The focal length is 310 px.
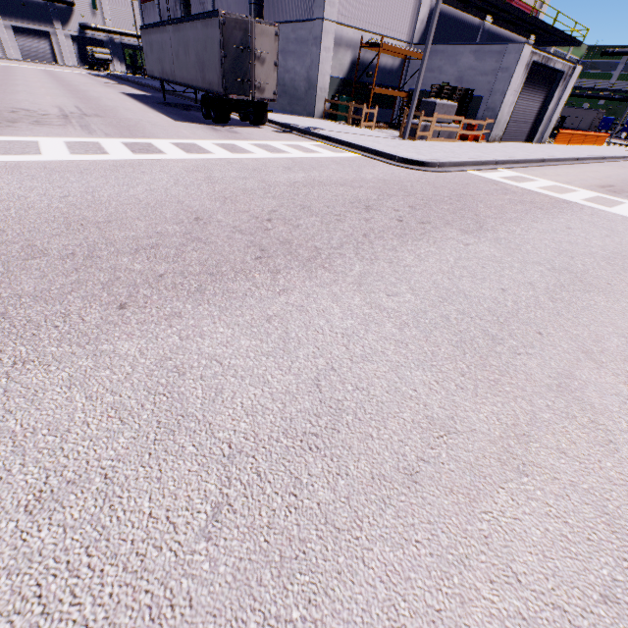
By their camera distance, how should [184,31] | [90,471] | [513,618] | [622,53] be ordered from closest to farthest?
[513,618]
[90,471]
[184,31]
[622,53]

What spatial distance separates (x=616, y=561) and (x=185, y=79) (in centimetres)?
2269

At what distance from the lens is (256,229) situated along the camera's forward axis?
5168 mm

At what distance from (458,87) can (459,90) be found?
192cm

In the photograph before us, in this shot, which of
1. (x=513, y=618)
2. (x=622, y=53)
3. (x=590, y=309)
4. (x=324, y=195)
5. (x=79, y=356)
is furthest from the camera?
(x=622, y=53)

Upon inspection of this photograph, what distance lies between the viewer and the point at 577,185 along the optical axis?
1212cm

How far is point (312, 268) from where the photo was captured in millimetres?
4270

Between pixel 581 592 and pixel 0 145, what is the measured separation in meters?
12.2

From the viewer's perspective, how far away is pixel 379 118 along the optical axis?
24.2 meters

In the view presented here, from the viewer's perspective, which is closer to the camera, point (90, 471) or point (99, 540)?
point (99, 540)

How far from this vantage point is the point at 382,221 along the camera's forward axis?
6188 millimetres

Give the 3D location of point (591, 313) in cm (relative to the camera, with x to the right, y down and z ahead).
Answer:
(362, -1, 410)

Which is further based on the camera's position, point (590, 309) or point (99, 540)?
point (590, 309)

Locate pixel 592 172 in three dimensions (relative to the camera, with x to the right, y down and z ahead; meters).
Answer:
(14.22, -7.25, 16.05)

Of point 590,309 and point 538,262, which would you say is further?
point 538,262

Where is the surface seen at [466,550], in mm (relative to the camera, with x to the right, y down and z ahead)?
(851, 1322, 1752)

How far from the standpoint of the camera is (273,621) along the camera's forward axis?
4.72 ft

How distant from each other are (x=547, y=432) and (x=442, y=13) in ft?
102

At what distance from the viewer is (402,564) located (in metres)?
1.67

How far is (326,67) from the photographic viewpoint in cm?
1955

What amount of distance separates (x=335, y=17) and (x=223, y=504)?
24.8m

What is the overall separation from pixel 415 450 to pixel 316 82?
23.4 metres

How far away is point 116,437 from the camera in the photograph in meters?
2.06
